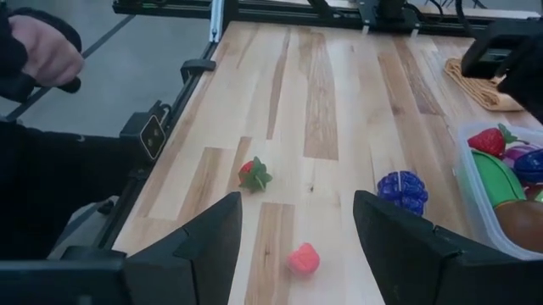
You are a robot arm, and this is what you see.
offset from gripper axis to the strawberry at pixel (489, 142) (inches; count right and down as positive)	9.4, 1.7
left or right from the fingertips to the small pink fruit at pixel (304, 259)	right
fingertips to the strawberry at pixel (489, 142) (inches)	12.5
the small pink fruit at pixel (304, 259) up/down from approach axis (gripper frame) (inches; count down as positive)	4.7
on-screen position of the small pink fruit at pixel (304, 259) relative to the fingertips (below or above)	below
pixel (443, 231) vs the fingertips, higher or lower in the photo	lower
